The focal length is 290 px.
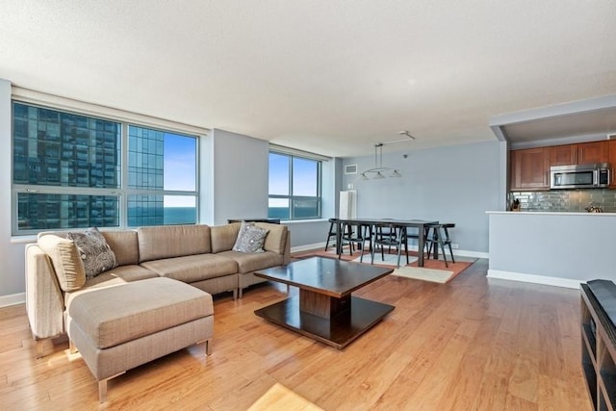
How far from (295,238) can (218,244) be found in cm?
295

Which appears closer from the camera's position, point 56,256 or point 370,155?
point 56,256

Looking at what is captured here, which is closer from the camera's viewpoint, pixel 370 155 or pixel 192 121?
pixel 192 121

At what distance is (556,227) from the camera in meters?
3.92

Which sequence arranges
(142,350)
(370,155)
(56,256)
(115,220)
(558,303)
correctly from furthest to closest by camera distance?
1. (370,155)
2. (115,220)
3. (558,303)
4. (56,256)
5. (142,350)

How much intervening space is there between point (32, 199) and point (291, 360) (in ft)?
12.3

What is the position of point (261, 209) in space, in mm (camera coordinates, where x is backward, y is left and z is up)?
(-5723, 925, -76)

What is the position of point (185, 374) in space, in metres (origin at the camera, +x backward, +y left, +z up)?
(-1.86, 0.79, -1.09)

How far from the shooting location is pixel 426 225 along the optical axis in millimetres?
4969

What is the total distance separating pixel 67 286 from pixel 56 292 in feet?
0.25

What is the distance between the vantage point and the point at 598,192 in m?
5.06

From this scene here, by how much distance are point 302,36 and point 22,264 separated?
3.83 meters

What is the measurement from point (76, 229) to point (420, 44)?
178 inches

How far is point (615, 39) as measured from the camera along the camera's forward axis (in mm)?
2219

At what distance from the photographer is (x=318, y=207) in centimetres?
797

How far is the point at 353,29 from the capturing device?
2109mm

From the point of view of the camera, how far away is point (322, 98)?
3.51 metres

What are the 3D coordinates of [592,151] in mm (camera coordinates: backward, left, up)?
(-4812, -4738, 898)

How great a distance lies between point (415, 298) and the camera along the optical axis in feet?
11.0

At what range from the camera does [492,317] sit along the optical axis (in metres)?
2.81

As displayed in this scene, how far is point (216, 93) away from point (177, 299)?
7.93ft

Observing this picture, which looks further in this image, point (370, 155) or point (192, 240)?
point (370, 155)

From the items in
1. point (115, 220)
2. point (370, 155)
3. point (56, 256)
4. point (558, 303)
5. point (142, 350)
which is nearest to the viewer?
point (142, 350)
